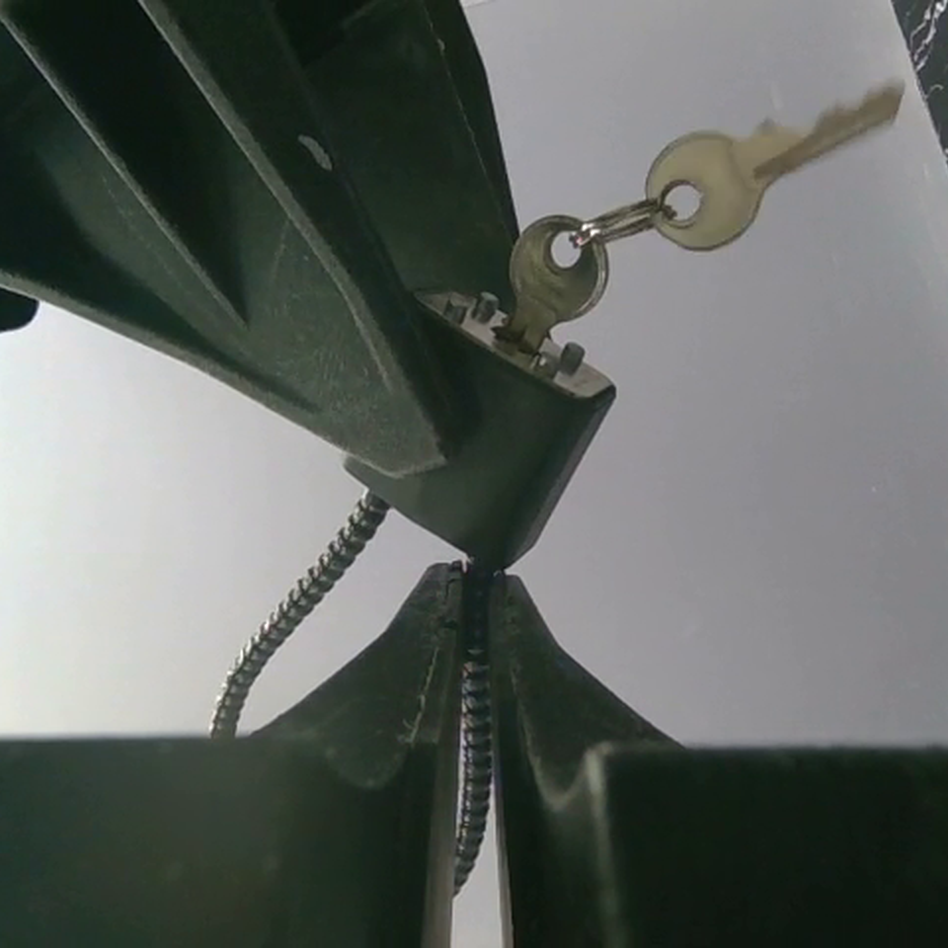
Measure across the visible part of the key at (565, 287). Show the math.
Real span ≈ 1.5 cm
Opposite edges: (510, 277), (602, 294)
Apparent span = √((602 − 510)² + (294 − 277)²) = 94 px
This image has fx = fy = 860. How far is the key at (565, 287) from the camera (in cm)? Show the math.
Distance from the camera = focal length × real span / apparent span = 860 × 1.5 / 94 = 13.7 cm
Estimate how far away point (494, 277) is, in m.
0.147
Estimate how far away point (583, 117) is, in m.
0.780
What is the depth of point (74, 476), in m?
0.766
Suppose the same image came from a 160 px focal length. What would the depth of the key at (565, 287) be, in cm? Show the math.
Distance from the camera = focal length × real span / apparent span = 160 × 1.5 / 94 = 2.6 cm
